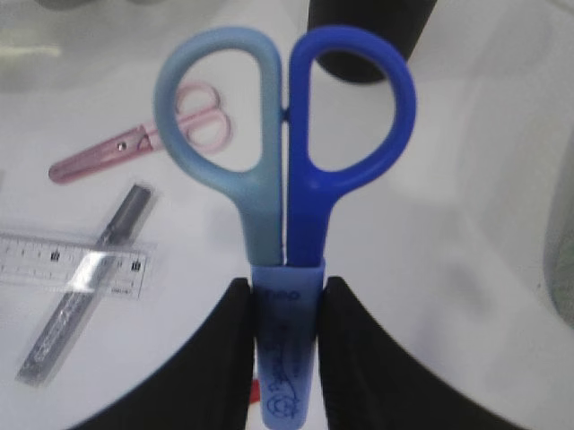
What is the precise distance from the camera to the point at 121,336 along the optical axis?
274 mm

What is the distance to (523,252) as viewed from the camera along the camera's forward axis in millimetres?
288

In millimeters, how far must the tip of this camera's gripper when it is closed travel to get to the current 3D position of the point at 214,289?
170

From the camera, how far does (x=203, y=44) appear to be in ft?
0.287

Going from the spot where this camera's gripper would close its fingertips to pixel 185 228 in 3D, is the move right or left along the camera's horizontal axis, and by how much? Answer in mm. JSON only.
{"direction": "left", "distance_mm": 67}

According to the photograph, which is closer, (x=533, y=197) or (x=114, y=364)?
(x=114, y=364)

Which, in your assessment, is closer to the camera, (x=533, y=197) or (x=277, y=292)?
(x=277, y=292)

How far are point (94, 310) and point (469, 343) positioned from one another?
0.769 feet

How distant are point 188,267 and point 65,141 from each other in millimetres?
124

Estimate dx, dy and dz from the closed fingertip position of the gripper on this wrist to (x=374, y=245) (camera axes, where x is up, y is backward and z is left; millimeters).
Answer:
(-6, -168, -57)

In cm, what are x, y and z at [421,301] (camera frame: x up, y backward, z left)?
(-6.6, -28.0, -8.4)

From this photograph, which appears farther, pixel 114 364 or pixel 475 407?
pixel 114 364

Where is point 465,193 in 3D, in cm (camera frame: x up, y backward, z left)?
(0.2, -29.7, -11.9)

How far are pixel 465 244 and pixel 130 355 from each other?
22.3 cm

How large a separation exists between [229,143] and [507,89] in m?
0.201

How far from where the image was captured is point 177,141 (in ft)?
0.313

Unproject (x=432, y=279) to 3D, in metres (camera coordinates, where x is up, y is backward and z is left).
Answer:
(-0.053, -0.284, -0.092)

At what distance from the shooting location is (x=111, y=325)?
0.905 feet

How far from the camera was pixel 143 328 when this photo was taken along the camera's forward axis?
0.276 meters

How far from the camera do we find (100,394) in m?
0.266

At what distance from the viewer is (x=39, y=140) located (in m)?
0.306

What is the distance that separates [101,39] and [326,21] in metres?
0.167

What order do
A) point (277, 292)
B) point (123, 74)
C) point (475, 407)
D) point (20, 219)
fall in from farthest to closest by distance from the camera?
point (123, 74)
point (20, 219)
point (277, 292)
point (475, 407)

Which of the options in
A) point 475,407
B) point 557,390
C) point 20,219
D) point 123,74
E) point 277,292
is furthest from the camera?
point 123,74

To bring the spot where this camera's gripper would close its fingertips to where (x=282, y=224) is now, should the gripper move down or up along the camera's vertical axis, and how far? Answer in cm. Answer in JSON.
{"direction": "up", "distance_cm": 1.9}

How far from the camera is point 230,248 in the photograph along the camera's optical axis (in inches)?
11.34

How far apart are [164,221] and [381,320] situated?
15.4 centimetres
